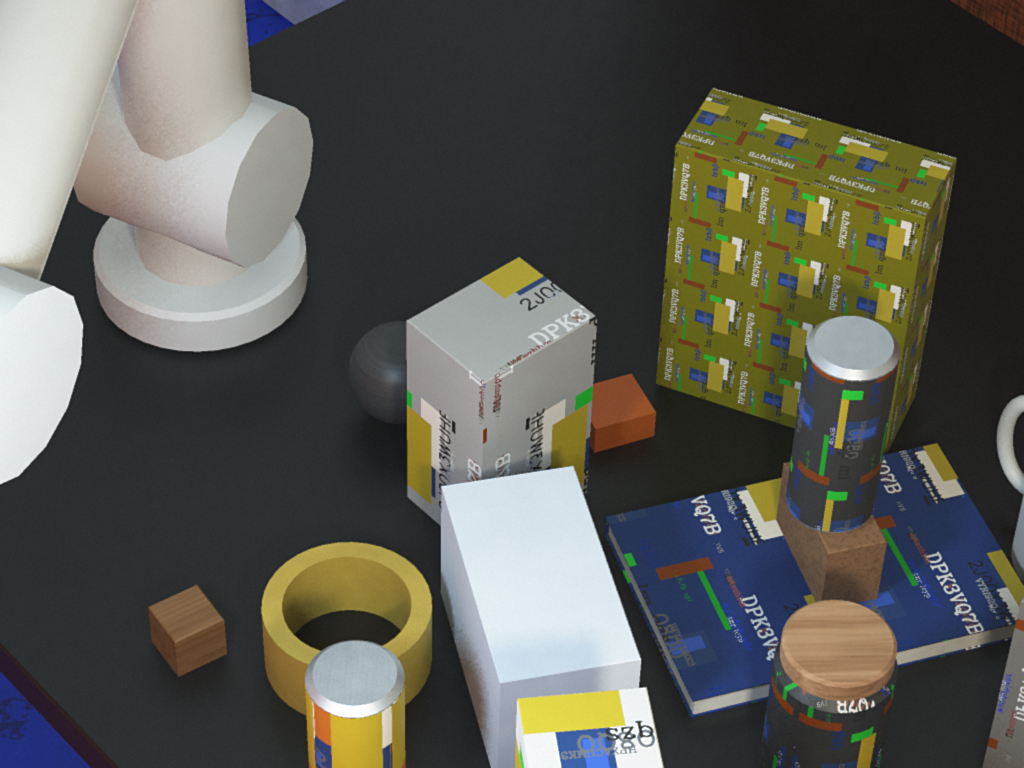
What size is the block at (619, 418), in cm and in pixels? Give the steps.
Actual size ≈ 4.3 cm
Endpoints: (609, 380), (626, 443)
Size in pixels = √((626 − 609)² + (443 − 380)²) = 65 px
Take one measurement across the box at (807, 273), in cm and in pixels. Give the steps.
Actual size ≈ 17.2 cm
Endpoints: (668, 233), (929, 309)
Size in pixels = √((929 − 668)² + (309 − 233)²) = 272 px
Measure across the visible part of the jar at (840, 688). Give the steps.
Actual size ≈ 6.6 cm
Endpoints: (771, 679), (893, 696)
Size in pixels = √((893 − 771)² + (696 − 679)²) = 123 px
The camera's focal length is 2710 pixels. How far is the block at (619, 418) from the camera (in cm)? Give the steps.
Depth = focal length × actual size ÷ size in pixels = 2710 × 4.3 ÷ 65 = 179.3 cm
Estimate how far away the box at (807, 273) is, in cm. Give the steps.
Depth = focal length × actual size ÷ size in pixels = 2710 × 17.2 ÷ 272 = 171.4 cm
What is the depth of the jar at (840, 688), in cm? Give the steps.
Depth = focal length × actual size ÷ size in pixels = 2710 × 6.6 ÷ 123 = 145.4 cm
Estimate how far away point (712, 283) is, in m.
1.717
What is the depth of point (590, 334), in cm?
162.3
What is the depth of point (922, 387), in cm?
180.1
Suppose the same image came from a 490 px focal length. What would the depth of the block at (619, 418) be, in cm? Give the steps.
Depth = focal length × actual size ÷ size in pixels = 490 × 4.3 ÷ 65 = 32.4 cm
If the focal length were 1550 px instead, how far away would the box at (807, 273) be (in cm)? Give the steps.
Depth = focal length × actual size ÷ size in pixels = 1550 × 17.2 ÷ 272 = 98.0 cm
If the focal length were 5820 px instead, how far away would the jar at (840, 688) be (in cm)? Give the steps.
Depth = focal length × actual size ÷ size in pixels = 5820 × 6.6 ÷ 123 = 312.3 cm
